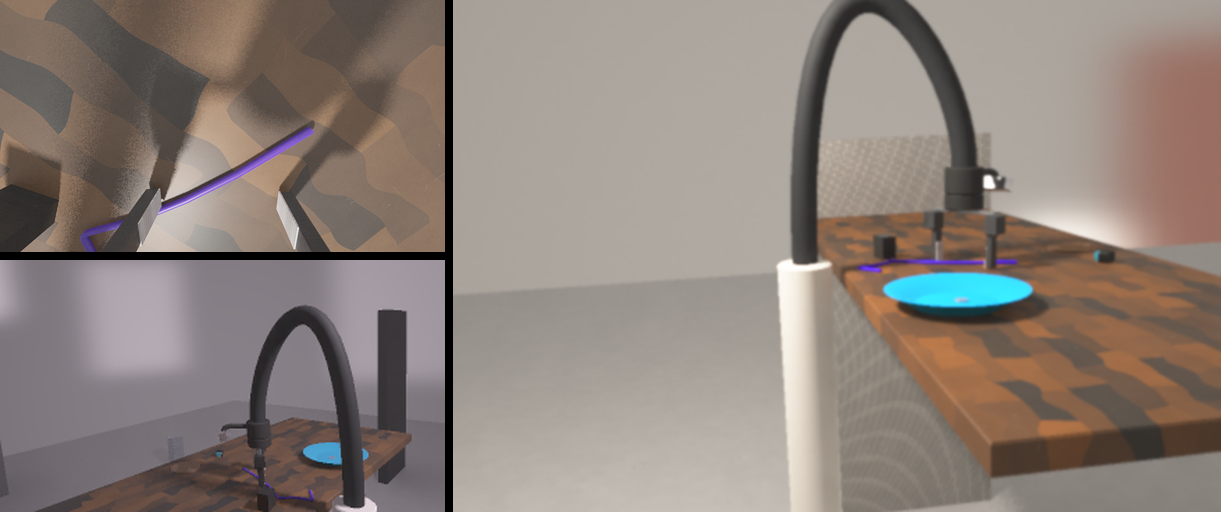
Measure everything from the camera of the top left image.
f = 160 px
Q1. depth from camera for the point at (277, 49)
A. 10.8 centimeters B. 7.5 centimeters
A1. A. 10.8 centimeters

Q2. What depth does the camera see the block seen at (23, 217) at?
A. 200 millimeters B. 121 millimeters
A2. B. 121 millimeters

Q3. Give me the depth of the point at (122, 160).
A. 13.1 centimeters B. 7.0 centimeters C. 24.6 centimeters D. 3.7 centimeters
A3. A. 13.1 centimeters

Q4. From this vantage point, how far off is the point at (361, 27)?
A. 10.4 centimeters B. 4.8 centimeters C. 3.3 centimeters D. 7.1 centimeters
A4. A. 10.4 centimeters

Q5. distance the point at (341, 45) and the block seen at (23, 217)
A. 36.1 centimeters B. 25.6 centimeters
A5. B. 25.6 centimeters

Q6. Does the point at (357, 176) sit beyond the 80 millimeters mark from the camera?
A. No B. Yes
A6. B. Yes

